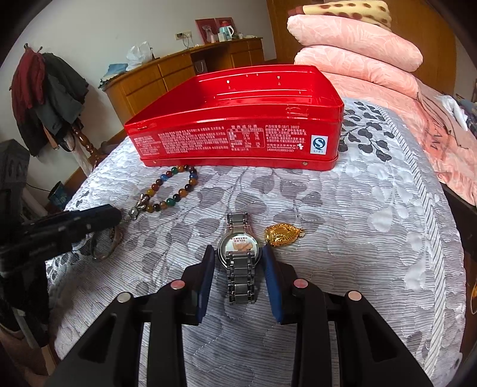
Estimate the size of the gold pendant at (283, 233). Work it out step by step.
Actual size: about 3.0 cm
Edge pixels: (264, 237), (304, 230)
Size in the image = sqrt((304 - 264)^2 + (237 - 230)^2) = 41 px
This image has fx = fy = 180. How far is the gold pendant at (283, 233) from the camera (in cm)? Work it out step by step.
Depth = focal length * actual size / size in the image = 180 * 3.0 / 41 = 13.2 cm
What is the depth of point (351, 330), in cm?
4.7
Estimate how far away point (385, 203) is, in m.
0.13
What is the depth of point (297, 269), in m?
0.11
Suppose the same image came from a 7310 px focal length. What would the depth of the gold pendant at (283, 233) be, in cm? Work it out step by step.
Depth = focal length * actual size / size in the image = 7310 * 3.0 / 41 = 534.9 cm
